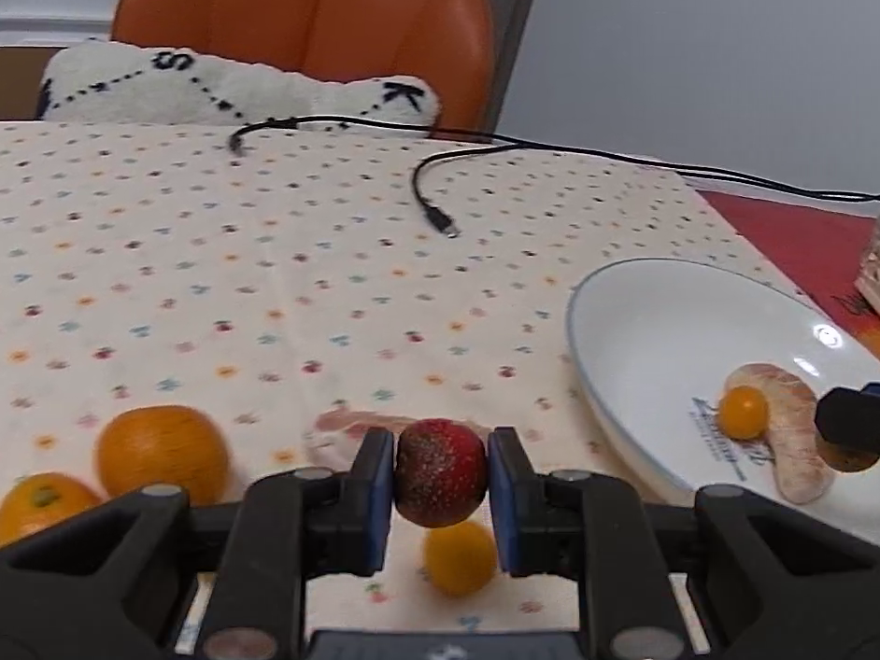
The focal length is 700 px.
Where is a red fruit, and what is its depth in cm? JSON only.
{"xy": [439, 457], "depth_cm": 14.1}
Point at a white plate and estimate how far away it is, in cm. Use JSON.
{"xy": [657, 331], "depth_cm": 35.3}
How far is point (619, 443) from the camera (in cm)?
24.6
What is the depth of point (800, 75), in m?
1.017
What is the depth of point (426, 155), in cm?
53.1
